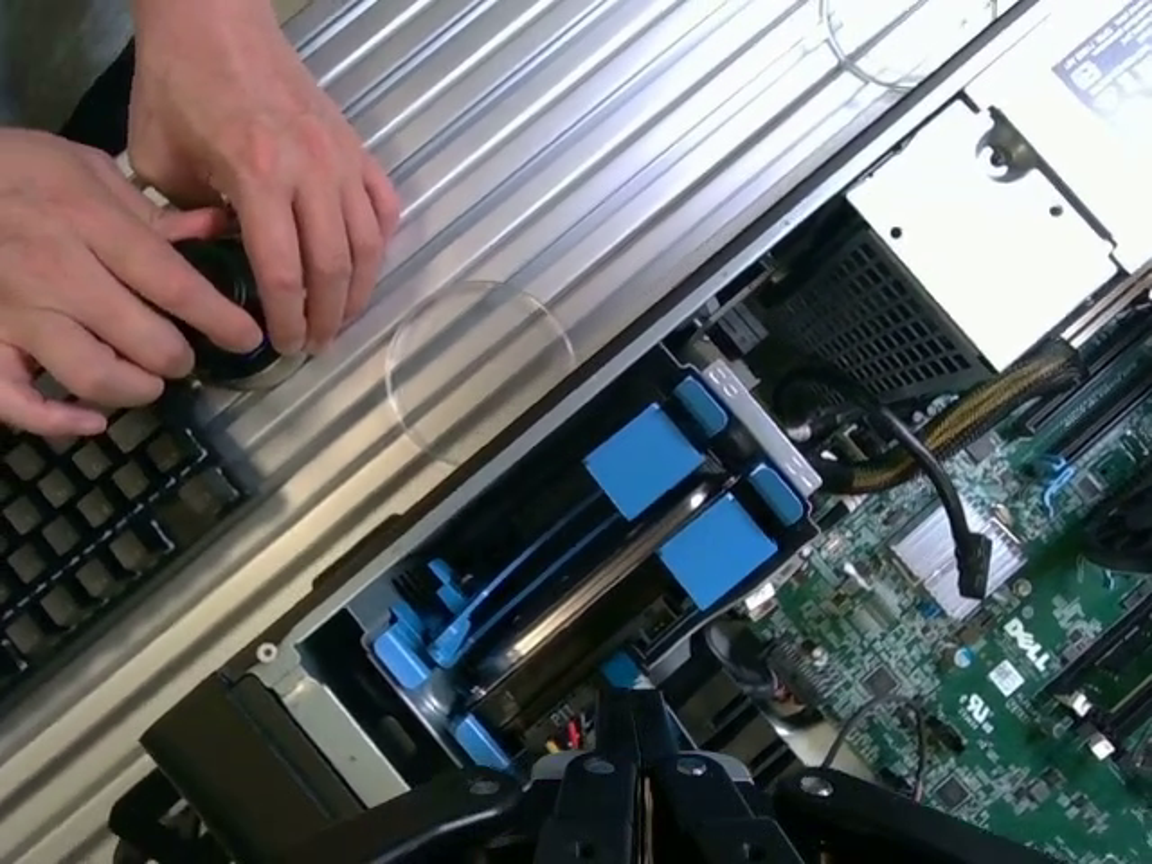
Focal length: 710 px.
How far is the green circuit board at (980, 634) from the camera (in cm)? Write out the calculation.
Actual size ≈ 15.8 cm
Edge pixels: (764, 634), (1098, 634)
Apparent size = 1098 − 764 = 334 px
Depth = focal length × actual size ÷ apparent size = 710 × 15.8 ÷ 334 = 33.6 cm
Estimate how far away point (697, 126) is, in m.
0.370
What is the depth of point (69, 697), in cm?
34.6
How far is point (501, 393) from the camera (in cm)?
36.1
